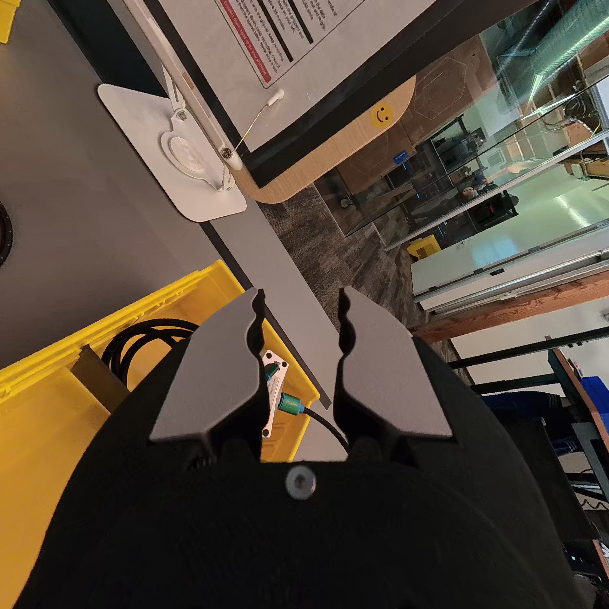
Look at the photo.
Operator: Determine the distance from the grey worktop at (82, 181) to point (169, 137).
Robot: Roughly 17.9 centimetres.
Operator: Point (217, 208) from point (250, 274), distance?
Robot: Roughly 12.9 centimetres.
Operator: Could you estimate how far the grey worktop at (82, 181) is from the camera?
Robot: Roughly 30.5 centimetres.
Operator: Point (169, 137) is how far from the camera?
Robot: Roughly 42.2 centimetres.
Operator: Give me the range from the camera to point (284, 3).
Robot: Roughly 26.9 centimetres.
